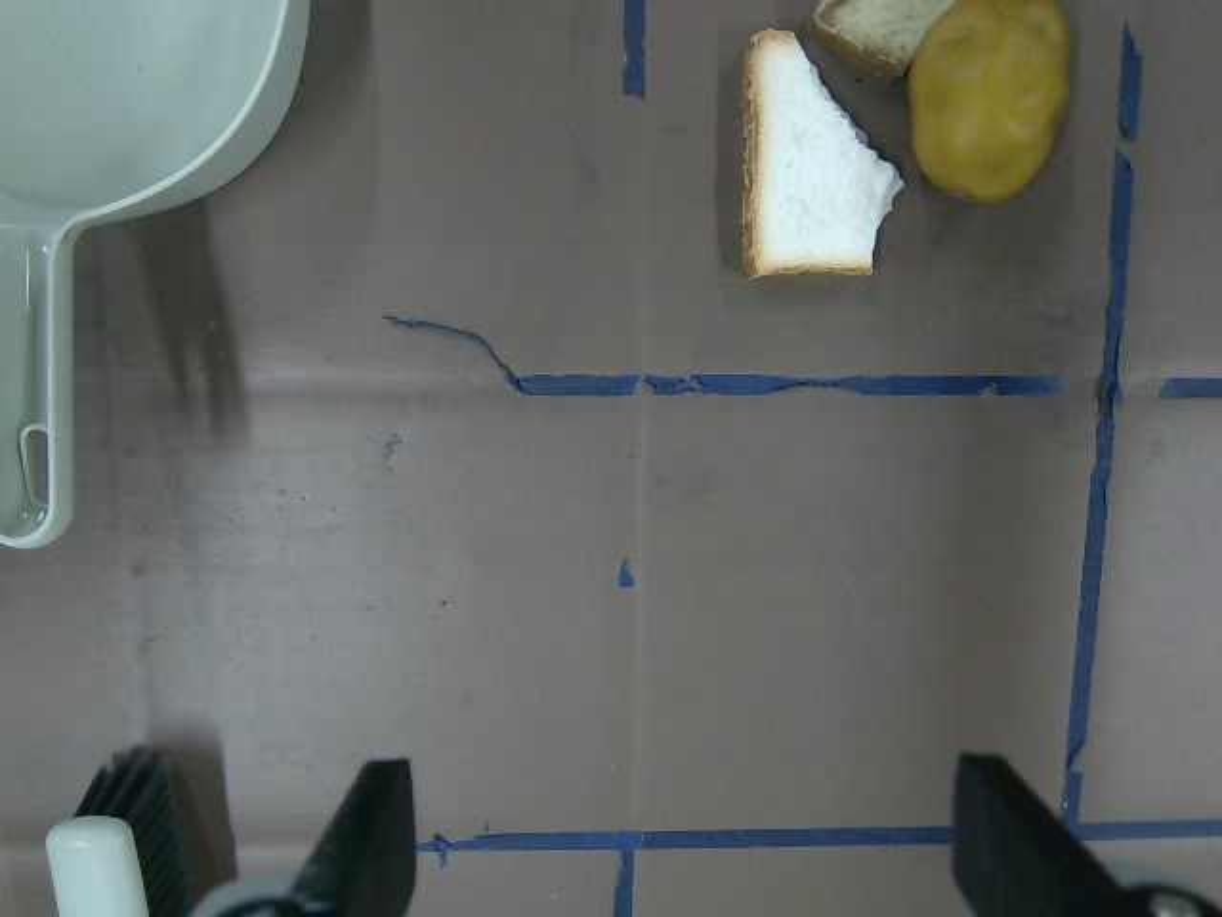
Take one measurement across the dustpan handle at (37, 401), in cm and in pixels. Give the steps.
Real size ≈ 12.6 cm
Edge pixels: (37, 230), (37, 545)
Apparent size = 545 - 230 = 315 px
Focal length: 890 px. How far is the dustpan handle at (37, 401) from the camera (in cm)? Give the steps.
Distance = focal length × real size / apparent size = 890 × 12.6 / 315 = 35.6 cm
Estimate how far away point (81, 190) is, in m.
0.409
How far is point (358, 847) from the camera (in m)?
0.118
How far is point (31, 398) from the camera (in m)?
0.352
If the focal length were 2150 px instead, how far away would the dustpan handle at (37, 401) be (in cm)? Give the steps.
Distance = focal length × real size / apparent size = 2150 × 12.6 / 315 = 86.0 cm
